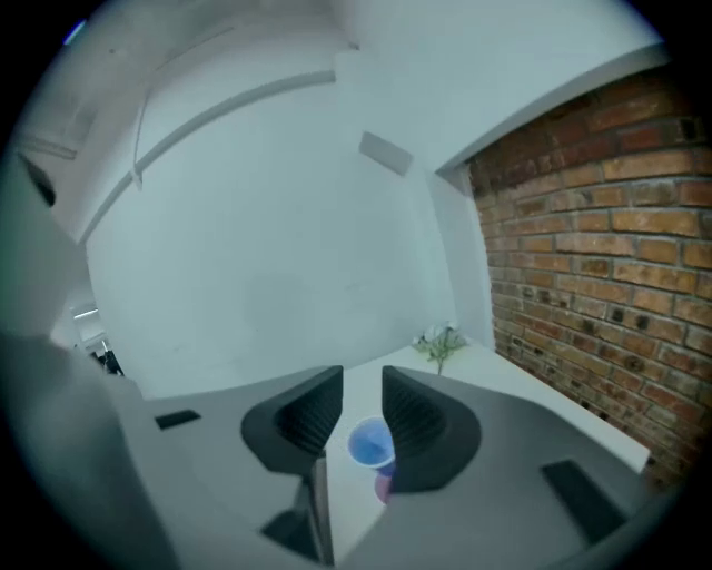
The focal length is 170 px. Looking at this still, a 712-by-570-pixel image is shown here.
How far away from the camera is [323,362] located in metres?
0.749

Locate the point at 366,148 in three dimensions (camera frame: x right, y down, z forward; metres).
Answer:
(0.016, -0.572, 0.598)

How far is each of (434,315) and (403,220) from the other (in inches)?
19.17

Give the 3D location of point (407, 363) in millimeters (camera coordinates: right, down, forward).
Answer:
(172, 307, 597)

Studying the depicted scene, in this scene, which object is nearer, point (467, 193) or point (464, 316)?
point (467, 193)

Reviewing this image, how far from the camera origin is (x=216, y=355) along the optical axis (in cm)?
66.8

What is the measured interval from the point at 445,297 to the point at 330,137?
898mm

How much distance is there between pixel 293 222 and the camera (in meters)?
0.655

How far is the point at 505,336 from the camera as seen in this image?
2.014 ft

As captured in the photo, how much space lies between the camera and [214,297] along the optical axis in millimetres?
639

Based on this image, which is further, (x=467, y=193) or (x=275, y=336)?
(x=275, y=336)

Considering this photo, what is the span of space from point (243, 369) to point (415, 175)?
1.211 meters

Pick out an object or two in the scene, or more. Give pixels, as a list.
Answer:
- blue cup [369, 444]

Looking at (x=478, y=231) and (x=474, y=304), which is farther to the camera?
(x=474, y=304)

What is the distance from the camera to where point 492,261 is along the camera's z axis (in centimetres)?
60.1

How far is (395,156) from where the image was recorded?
581mm

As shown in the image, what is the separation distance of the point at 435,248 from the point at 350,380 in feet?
2.065

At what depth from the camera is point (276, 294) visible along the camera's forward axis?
68.4cm
